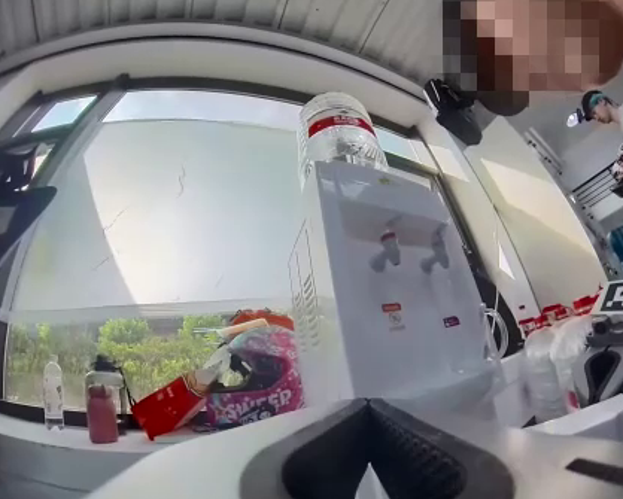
Query: Which is the more faraway one, pixel (x=350, y=306) or pixel (x=473, y=447)?
a. pixel (x=350, y=306) b. pixel (x=473, y=447)
Result: a
Query: Please determine how far apart pixel (x=350, y=306) and pixel (x=443, y=166) are.
a. 31.5 inches b. 48.9 inches c. 117.6 inches d. 75.8 inches
Result: d
Query: between pixel (x=443, y=166) and pixel (x=407, y=326) which is further from camera
a. pixel (x=443, y=166) b. pixel (x=407, y=326)
Result: a
Query: Which is at a greater distance from the camera, pixel (x=252, y=408) or pixel (x=476, y=172)?
a. pixel (x=476, y=172) b. pixel (x=252, y=408)
Result: a
